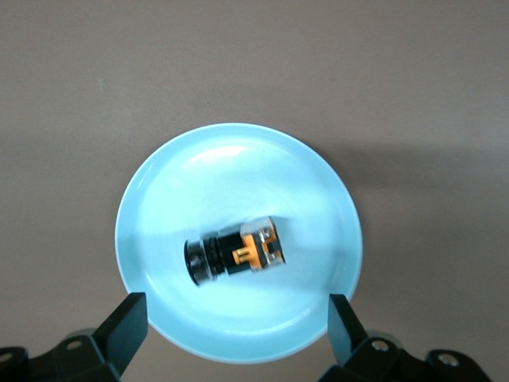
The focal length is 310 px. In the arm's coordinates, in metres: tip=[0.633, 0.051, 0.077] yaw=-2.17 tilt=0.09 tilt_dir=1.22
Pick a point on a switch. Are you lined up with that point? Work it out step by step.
Switch: at (236, 253)
Where the gripper would land: (253, 260)
Error right in the picture ≈ -0.008 m
Error up in the picture ≈ 0.017 m
Picture right, in the arm's axes = (cos(yaw), sin(yaw)) = (cos(-2.17), sin(-2.17)) = (-0.564, -0.826)
Picture up, in the arm's axes = (-sin(yaw), cos(yaw)) = (0.826, -0.564)
Move = error right · picture right + error up · picture up = -0.008 · (-0.564, -0.826) + 0.017 · (0.826, -0.564) = (0.019, -0.003) m
New position = tip + move = (0.633, 0.051) + (0.019, -0.003) = (0.652, 0.048) m
Length of the move = √(0.019² + (-0.003)²) = 0.019 m
Lined up (within 0.02 m)? 0.019 < 0.02, so yes
